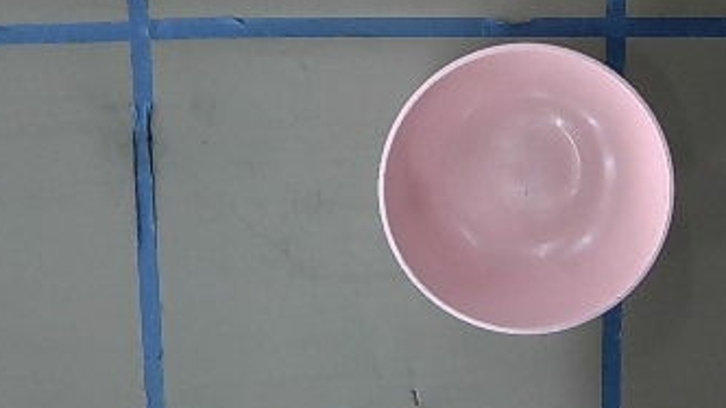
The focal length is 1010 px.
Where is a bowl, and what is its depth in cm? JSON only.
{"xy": [526, 173], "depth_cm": 50.5}
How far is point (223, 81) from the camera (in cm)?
51.2
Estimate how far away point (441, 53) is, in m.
0.508
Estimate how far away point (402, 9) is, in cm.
50.6
